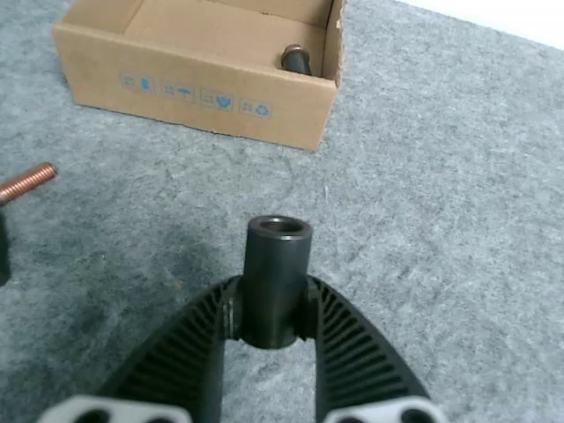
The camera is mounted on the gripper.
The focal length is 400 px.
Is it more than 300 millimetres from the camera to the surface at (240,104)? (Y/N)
N
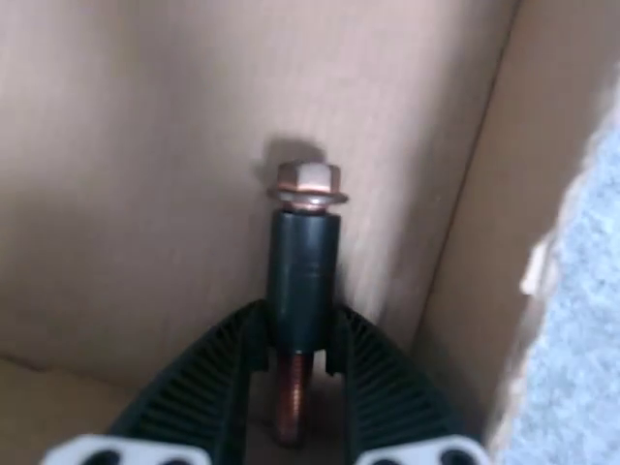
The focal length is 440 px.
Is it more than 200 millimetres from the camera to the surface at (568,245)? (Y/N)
N
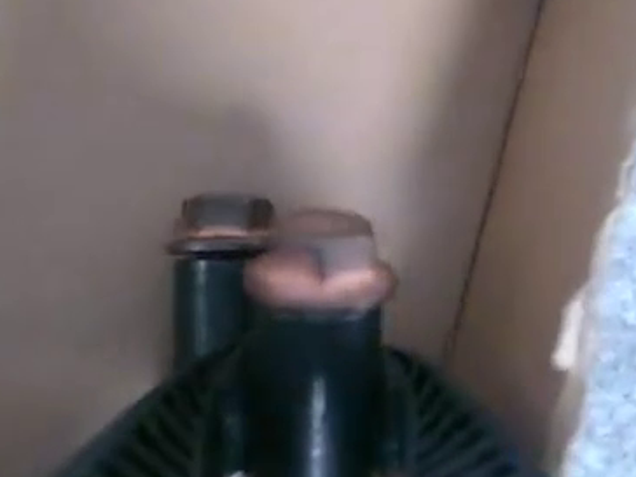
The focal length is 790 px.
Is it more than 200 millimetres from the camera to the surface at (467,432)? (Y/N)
N
